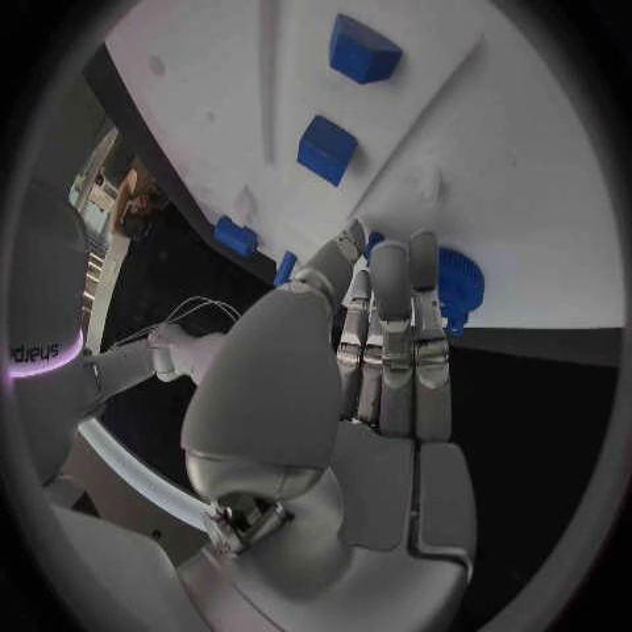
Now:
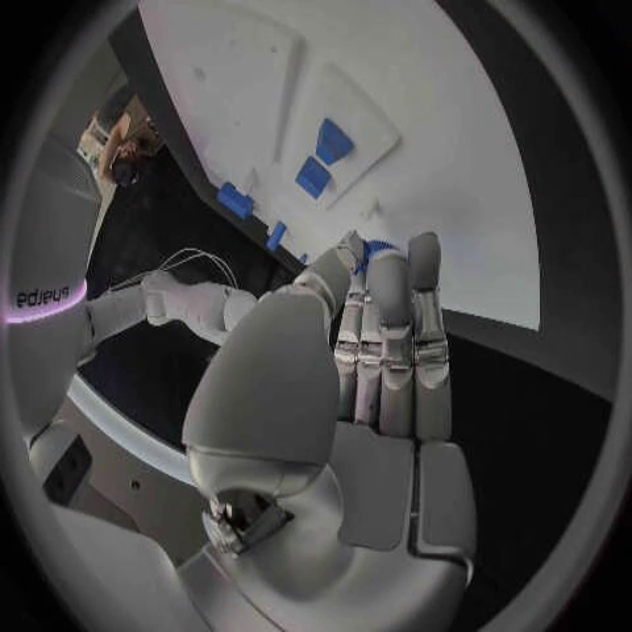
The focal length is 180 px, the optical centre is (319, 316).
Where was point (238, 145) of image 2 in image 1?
[220, 153]
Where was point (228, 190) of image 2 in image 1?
[224, 224]
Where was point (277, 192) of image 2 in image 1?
[278, 211]
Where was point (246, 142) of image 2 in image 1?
[228, 144]
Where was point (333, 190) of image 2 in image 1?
[362, 170]
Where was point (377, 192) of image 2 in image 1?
[435, 159]
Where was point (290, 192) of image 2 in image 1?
[295, 204]
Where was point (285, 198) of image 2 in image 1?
[289, 215]
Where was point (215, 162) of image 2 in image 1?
[202, 190]
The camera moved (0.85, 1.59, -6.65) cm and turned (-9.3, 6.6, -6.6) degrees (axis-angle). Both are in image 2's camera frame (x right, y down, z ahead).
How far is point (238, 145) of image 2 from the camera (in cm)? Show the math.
Match in image 1: (220, 153)
Lens distortion: too large to triangulate
Depth by eye ≈ 14.8 cm
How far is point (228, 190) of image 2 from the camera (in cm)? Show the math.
Match in image 1: (224, 224)
Lens distortion: too large to triangulate
Depth by eye ≈ 24.5 cm
